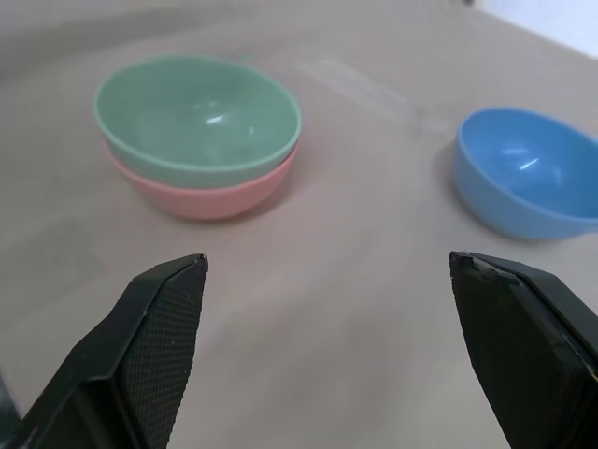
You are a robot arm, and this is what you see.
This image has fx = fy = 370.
In the comparison between the green bowl at (198, 117) and the pink bowl at (207, 193), the closer to the camera is the pink bowl.
Of the blue bowl at (528, 175) and point (147, 372), the shallower in depth is point (147, 372).
The range offset of point (400, 161) beyond point (157, 172) is 0.135 metres.
